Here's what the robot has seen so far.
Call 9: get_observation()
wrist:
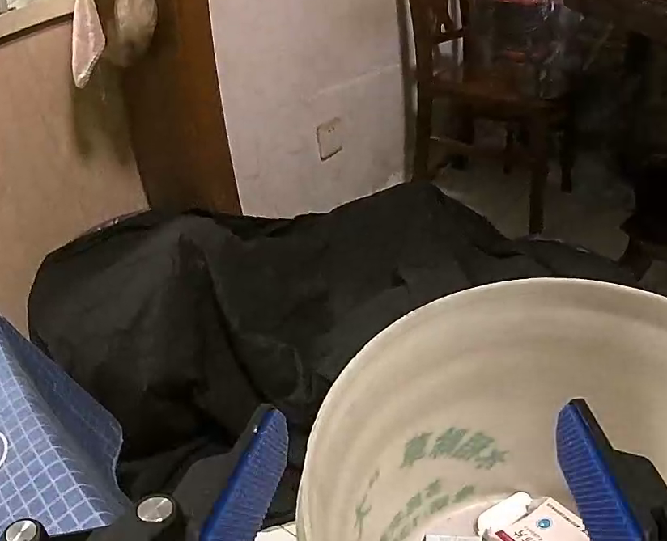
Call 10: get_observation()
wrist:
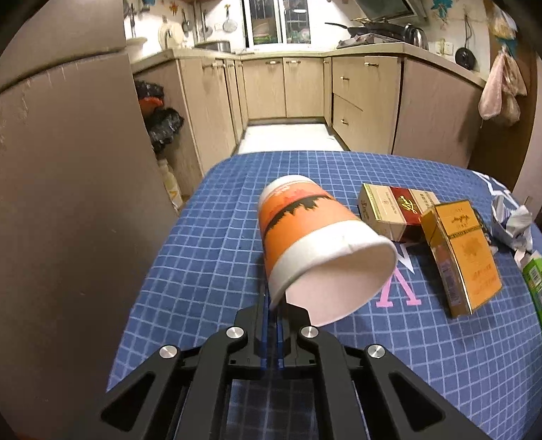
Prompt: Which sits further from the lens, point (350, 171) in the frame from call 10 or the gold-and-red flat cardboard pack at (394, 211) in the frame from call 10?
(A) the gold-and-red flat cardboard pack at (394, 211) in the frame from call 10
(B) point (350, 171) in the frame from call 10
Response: (B) point (350, 171) in the frame from call 10

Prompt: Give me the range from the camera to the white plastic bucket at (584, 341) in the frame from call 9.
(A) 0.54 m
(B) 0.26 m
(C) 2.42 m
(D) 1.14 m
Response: (B) 0.26 m

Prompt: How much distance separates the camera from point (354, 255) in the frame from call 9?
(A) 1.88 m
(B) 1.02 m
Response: (B) 1.02 m

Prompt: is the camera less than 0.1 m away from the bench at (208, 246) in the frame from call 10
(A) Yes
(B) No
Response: (B) No

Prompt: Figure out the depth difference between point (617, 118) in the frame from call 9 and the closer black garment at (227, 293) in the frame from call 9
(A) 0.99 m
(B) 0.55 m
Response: (B) 0.55 m

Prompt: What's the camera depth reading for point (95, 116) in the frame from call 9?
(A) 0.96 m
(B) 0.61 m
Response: (A) 0.96 m

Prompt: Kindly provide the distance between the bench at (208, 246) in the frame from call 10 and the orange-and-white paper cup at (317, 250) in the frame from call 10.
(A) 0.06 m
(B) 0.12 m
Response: (B) 0.12 m

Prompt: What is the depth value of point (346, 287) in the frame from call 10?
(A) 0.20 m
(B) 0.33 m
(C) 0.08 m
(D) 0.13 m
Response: (D) 0.13 m

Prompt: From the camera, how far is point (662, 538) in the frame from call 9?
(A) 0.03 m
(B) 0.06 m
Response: (B) 0.06 m

